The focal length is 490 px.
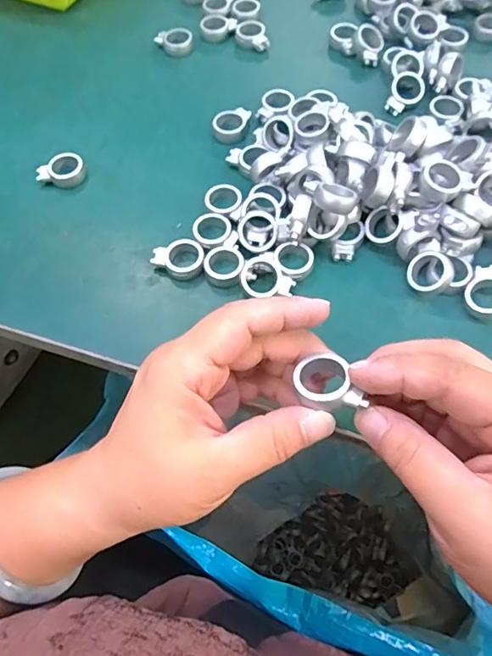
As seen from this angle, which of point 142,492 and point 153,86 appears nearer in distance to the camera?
point 142,492

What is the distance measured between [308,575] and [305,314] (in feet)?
2.346

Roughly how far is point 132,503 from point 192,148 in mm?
274

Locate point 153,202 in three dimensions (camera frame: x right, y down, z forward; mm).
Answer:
(-66, -90, 351)

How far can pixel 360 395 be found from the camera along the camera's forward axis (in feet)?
0.668

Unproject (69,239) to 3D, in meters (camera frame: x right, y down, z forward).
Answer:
(-0.122, -0.061, 0.339)

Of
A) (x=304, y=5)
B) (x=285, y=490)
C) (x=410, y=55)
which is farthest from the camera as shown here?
(x=285, y=490)

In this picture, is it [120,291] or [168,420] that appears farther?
[120,291]

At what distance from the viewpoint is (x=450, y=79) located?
380mm

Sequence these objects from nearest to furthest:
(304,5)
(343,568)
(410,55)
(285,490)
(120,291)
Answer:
1. (120,291)
2. (410,55)
3. (304,5)
4. (285,490)
5. (343,568)

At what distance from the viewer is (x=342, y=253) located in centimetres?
31.5

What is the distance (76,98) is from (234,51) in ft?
0.467

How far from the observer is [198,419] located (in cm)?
20.7

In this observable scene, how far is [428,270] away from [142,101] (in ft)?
0.876

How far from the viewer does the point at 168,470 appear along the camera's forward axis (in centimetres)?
19.7

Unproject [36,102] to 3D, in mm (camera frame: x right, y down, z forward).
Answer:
(-172, -186, 404)

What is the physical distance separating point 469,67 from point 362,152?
19.6 centimetres

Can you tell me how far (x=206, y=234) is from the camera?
0.334 m

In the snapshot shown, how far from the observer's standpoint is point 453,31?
0.411 m

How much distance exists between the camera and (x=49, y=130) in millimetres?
389

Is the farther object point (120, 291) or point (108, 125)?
point (108, 125)

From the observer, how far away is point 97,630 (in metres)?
0.196

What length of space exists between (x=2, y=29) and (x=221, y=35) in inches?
8.25
